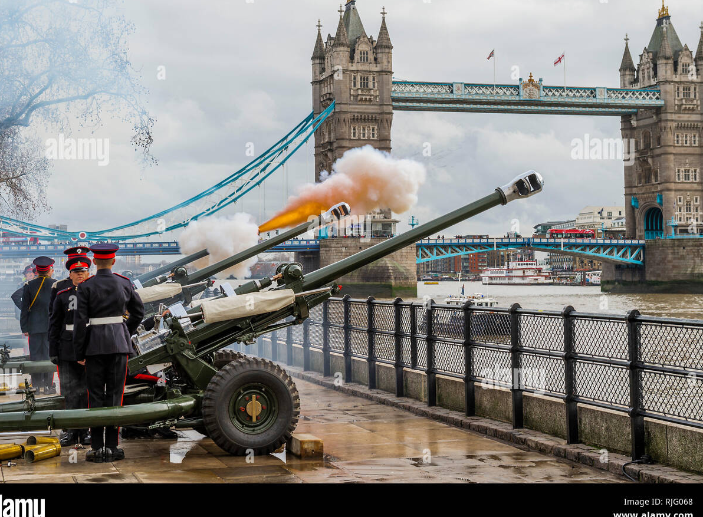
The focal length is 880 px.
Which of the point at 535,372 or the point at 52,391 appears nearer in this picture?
the point at 535,372

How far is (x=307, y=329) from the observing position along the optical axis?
43.4ft

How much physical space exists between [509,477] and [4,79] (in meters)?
10.5

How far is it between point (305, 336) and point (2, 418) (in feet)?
23.8

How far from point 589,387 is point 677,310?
47.0 meters

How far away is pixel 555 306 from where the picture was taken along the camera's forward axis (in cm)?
5222

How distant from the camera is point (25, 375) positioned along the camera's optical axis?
10.9 m

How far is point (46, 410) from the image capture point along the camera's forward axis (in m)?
7.14

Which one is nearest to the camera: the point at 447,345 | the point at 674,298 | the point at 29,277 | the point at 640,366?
the point at 640,366

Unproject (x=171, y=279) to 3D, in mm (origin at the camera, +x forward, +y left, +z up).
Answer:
(10659, 2196, -259)

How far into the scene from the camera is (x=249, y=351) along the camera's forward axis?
16515 millimetres

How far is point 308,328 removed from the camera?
43.3 ft

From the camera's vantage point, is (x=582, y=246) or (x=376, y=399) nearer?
(x=376, y=399)

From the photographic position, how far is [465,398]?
8.96 metres

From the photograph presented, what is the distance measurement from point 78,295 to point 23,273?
6634mm

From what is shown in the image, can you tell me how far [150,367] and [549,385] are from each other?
3.68 meters

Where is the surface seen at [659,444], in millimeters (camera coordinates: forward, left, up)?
(6654, -2319, -1401)

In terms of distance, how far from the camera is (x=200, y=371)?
7195mm

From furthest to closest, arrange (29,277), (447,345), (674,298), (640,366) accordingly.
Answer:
(674,298) > (29,277) > (447,345) > (640,366)

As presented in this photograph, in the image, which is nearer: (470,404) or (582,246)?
(470,404)

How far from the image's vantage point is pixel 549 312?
779 cm

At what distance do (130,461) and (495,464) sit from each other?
2841mm

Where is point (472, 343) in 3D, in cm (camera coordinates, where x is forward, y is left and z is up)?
(875, -121, -84)
